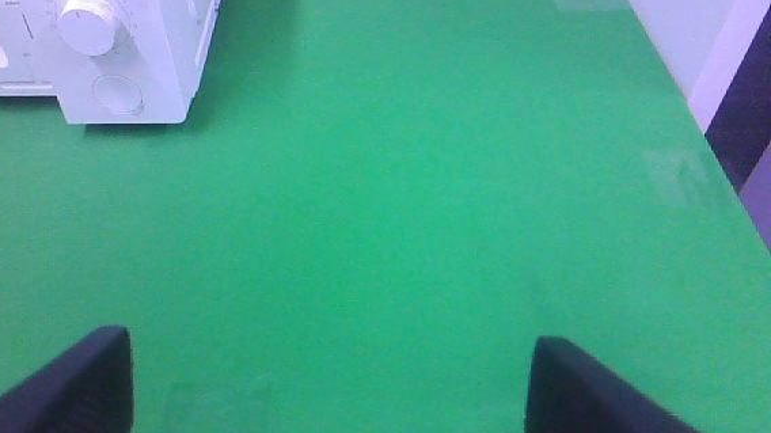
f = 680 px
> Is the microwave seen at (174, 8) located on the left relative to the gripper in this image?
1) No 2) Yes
2
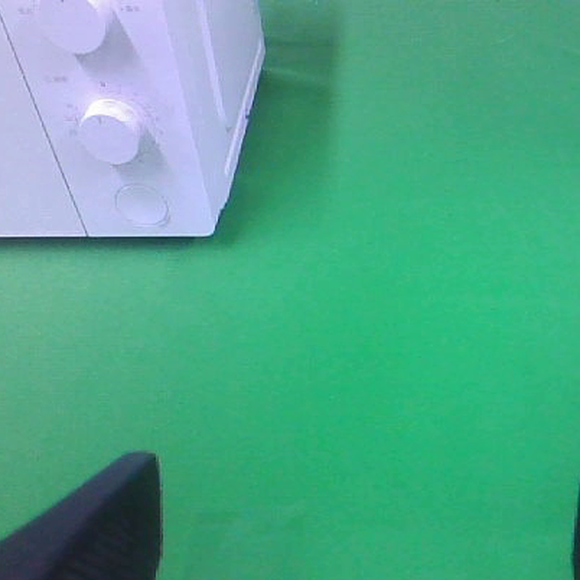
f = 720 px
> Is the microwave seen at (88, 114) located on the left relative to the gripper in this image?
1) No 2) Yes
2
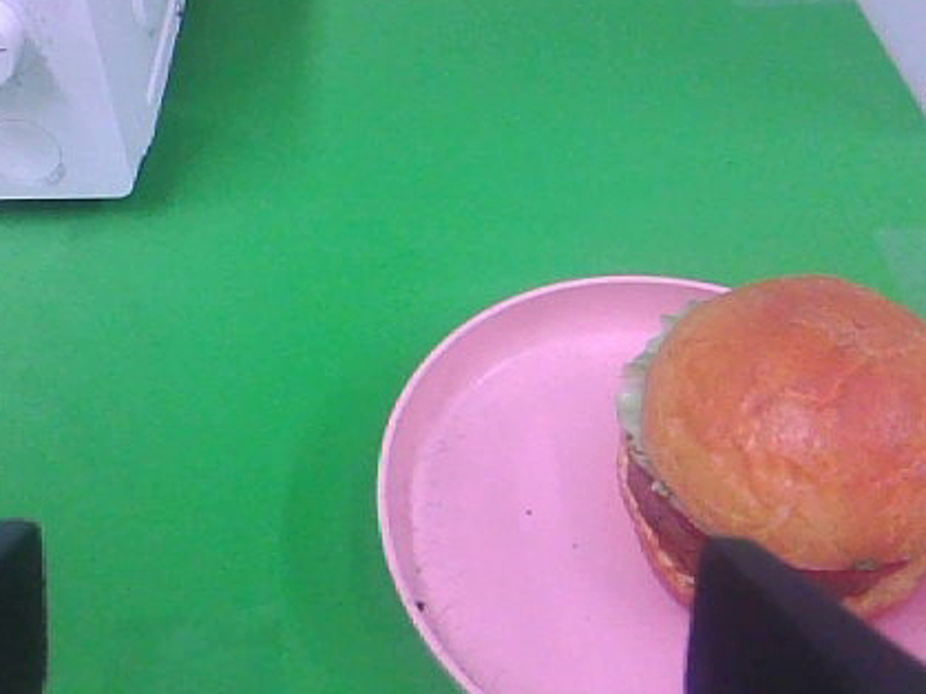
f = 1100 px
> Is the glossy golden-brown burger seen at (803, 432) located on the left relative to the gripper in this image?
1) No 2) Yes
1
